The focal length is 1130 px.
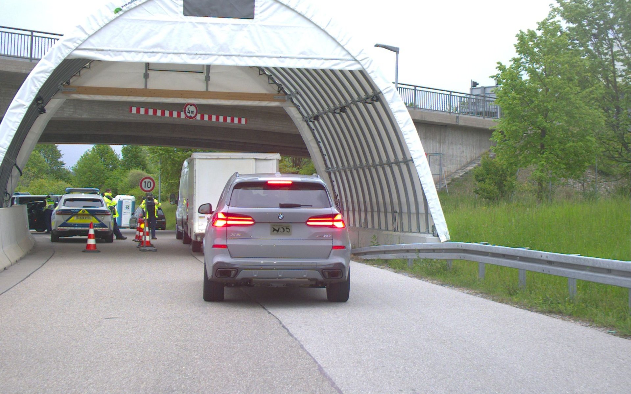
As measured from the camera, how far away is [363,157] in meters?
32.4

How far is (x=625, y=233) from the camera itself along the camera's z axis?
19337mm

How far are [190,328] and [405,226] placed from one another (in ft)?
59.4

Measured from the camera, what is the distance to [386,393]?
834 cm

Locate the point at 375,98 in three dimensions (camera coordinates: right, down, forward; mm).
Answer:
(1563, -2358, 28199)

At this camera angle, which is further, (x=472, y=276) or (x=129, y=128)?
(x=129, y=128)

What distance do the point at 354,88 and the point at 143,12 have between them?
7.05m

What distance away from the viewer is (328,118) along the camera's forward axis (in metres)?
34.0

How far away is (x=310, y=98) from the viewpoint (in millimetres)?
34953

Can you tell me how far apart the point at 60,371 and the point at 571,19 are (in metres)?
30.4

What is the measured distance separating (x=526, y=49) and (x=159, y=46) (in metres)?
15.4

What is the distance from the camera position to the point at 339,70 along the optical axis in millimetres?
29908

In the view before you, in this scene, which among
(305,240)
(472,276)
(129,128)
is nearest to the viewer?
(305,240)

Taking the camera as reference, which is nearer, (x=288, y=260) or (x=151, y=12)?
(x=288, y=260)

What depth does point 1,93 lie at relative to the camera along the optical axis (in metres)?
43.0

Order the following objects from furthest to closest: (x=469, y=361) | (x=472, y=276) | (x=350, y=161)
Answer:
1. (x=350, y=161)
2. (x=472, y=276)
3. (x=469, y=361)

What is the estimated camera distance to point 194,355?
10.2m

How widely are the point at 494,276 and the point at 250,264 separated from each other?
6198 millimetres

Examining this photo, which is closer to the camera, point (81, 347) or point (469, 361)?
point (469, 361)

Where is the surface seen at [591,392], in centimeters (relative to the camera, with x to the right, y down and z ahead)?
(208, 149, 843)

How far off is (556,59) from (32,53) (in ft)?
68.4

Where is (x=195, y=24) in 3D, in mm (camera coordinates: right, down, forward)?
(-2638, -3742, 25153)

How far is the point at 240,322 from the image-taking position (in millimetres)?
12676
